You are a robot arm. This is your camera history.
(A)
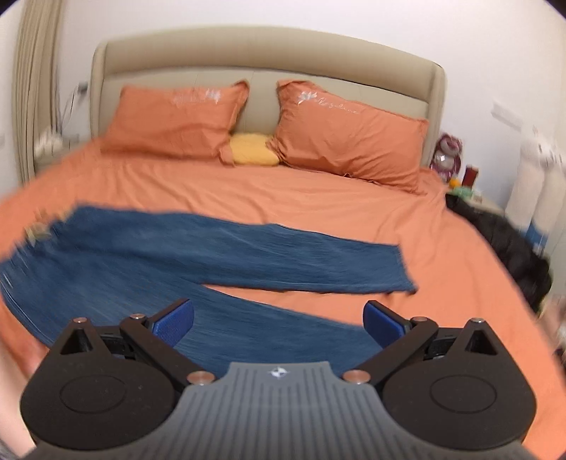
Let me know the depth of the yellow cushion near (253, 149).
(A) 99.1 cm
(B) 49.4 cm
(A)
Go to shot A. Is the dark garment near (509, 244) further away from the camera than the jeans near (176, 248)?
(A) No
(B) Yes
(B)
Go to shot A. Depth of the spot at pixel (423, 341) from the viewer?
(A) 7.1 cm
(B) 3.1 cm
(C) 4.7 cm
(A)
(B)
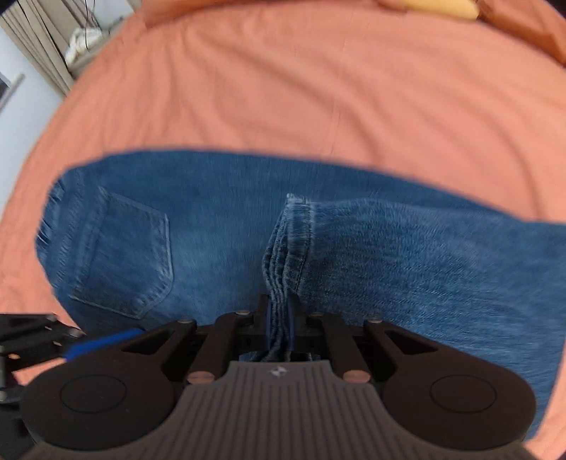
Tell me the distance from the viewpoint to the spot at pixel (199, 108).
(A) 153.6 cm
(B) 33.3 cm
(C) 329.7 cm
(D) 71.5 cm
(B)
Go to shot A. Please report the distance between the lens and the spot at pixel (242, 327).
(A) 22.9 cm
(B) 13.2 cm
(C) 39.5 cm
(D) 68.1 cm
(C)
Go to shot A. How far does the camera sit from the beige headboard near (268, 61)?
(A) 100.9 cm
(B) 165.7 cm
(A)
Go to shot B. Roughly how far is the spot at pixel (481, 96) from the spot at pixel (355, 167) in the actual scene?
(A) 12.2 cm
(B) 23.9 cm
(B)
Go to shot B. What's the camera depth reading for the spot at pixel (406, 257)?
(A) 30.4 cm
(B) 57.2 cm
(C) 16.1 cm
(C)
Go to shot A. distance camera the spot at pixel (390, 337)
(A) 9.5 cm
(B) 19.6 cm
(A)
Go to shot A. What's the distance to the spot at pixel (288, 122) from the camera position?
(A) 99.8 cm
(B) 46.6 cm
(A)
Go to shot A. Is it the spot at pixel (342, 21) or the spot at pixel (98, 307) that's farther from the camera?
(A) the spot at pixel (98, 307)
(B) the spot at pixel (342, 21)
(B)
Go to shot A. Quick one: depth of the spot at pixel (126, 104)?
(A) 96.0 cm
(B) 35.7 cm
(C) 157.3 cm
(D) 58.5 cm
(A)
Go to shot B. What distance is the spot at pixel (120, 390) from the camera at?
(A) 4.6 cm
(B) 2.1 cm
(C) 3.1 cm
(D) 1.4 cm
(A)
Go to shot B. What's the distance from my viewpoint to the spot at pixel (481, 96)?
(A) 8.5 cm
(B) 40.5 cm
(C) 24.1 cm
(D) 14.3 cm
(C)
